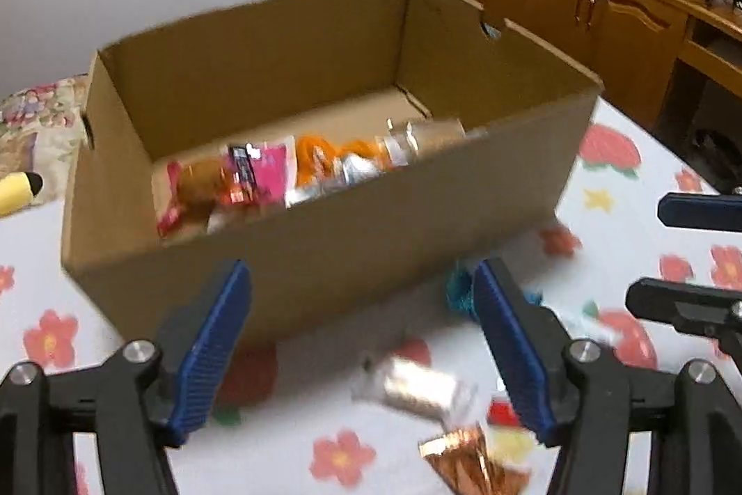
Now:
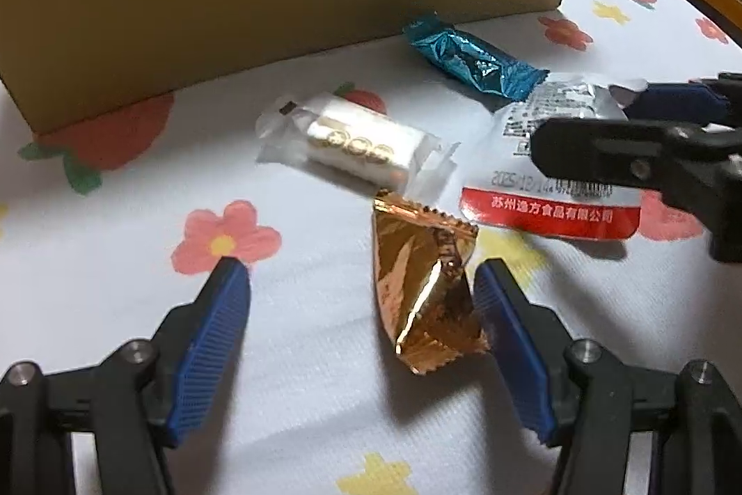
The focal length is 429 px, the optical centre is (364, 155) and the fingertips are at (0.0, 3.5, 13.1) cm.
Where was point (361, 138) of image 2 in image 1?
[418, 390]
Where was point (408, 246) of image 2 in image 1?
[460, 465]
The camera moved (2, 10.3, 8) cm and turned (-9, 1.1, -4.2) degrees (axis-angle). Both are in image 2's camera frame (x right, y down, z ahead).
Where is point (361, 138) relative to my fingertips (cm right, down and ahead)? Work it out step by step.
Same point in image 1: (418, 390)
Lens distortion: too large to triangulate
Estimated depth ≈ 14.8 cm
Right of the camera = (x − centre x) × depth ÷ focal length = (361 − 364) × 14.8 ÷ 429 = -0.1 cm
Down from the camera = (y − centre y) × depth ÷ focal length = (138 − 155) × 14.8 ÷ 429 = -0.6 cm
Offset = (right, down, depth) − fingertips = (-0.1, -0.6, 14.8) − (0.0, 3.5, 13.1) = (-0.1, -4.1, 1.7) cm
Is that point where the fingertips would close? no
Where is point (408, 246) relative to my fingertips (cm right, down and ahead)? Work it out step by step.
Same point in image 1: (460, 465)
Lens distortion: too large to triangulate
Estimated depth ≈ 11.6 cm
Right of the camera = (x − centre x) × depth ÷ focal length = (408 − 364) × 11.6 ÷ 429 = 1.2 cm
Down from the camera = (y − centre y) × depth ÷ focal length = (246 − 155) × 11.6 ÷ 429 = 2.5 cm
Offset = (right, down, depth) − fingertips = (1.2, 2.5, 11.6) − (0.0, 3.5, 13.1) = (1.2, -1.0, -1.5) cm
Is that point where the fingertips would close? maybe
